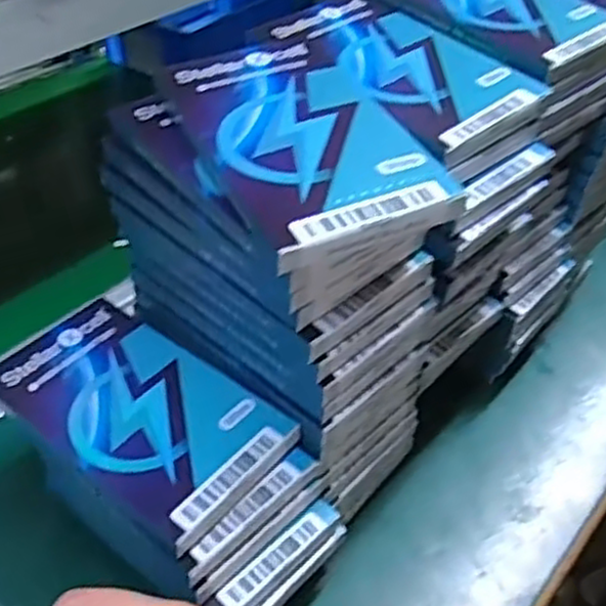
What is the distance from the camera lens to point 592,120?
439mm

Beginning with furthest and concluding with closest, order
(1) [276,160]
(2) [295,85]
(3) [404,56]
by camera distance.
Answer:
(3) [404,56]
(2) [295,85]
(1) [276,160]

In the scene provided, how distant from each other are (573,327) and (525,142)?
20.9 cm

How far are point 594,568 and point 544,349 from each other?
32.26 inches

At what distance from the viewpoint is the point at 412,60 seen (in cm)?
38.0

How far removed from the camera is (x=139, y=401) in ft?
1.14

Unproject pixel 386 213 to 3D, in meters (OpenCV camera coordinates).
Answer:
(0.030, -0.032, 0.276)

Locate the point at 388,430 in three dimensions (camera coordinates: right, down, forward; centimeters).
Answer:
(4.4, 6.6, 39.6)

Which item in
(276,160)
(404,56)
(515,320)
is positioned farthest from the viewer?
(515,320)

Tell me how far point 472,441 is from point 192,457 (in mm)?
207

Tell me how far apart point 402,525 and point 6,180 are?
2.109ft

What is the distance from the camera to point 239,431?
0.34 meters

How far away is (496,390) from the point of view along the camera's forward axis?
1.618 feet

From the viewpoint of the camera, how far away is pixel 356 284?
0.32 m

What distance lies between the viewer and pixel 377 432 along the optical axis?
1.265 ft

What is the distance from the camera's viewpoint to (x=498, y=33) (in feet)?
1.30

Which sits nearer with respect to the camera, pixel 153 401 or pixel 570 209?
pixel 153 401

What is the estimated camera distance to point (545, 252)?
18.89 inches

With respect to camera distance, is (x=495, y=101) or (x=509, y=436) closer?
(x=495, y=101)

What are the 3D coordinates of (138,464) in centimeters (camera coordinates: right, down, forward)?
(-7.0, 6.8, 32.3)

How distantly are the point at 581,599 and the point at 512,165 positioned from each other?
1005mm

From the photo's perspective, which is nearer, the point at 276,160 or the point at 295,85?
the point at 276,160

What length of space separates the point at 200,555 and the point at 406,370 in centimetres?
13.1
